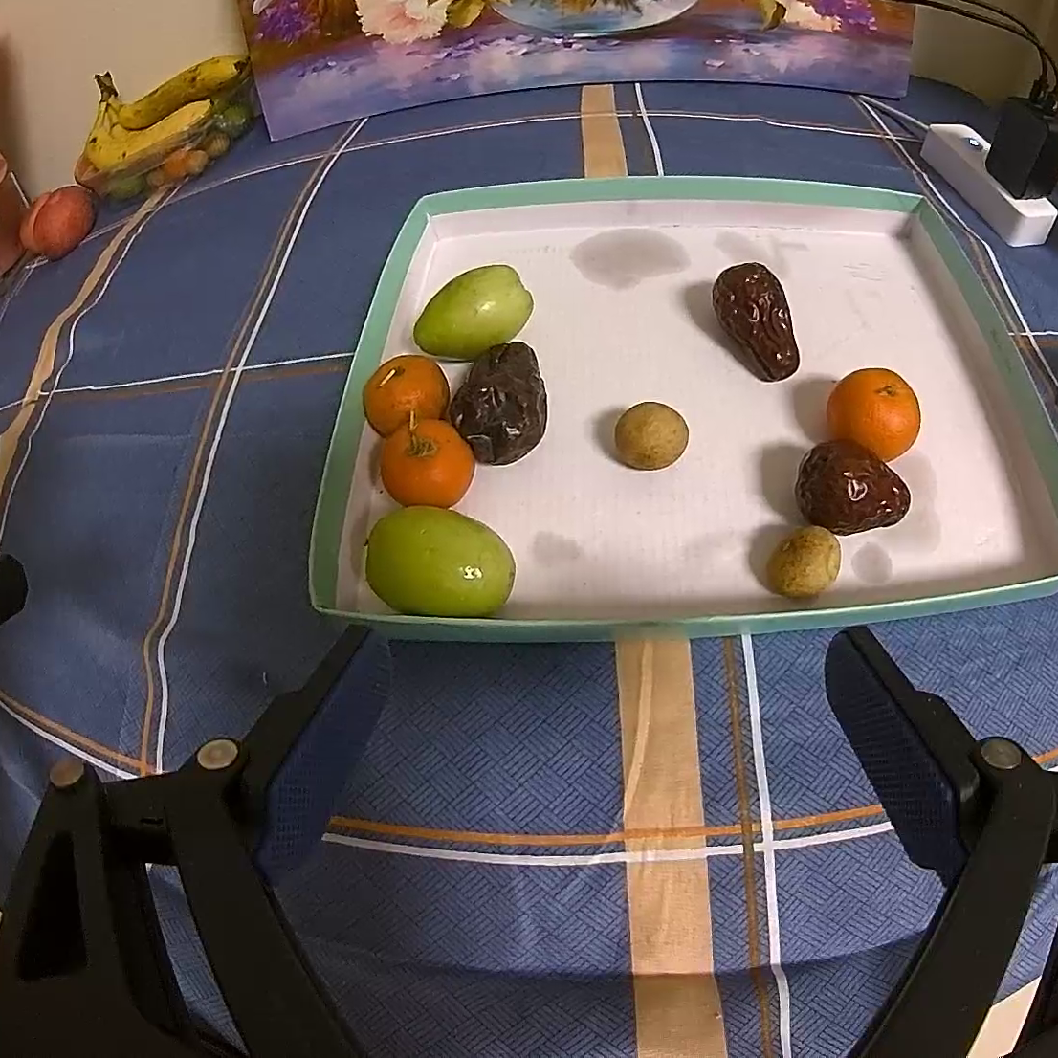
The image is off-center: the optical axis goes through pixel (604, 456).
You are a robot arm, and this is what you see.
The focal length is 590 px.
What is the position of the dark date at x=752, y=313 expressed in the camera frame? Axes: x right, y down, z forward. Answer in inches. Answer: (2.5, -2.6, 9.3)
